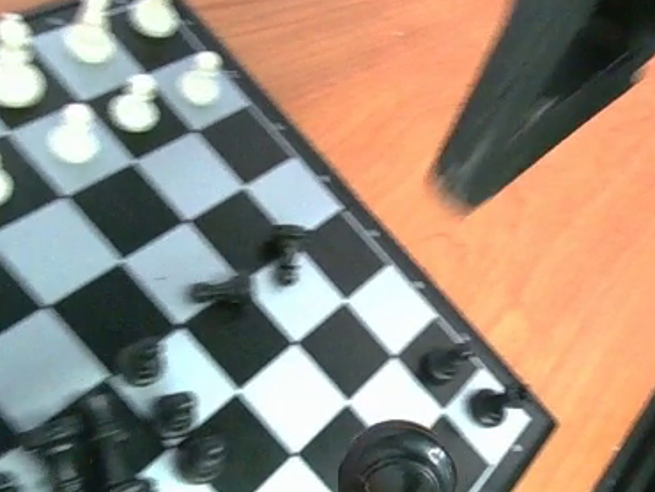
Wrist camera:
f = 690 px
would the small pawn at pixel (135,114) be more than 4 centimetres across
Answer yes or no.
No.
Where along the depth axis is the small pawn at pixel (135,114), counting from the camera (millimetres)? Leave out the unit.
272
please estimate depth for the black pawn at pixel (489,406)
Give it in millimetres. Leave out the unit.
300
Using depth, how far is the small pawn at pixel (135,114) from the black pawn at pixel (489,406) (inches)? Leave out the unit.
7.4
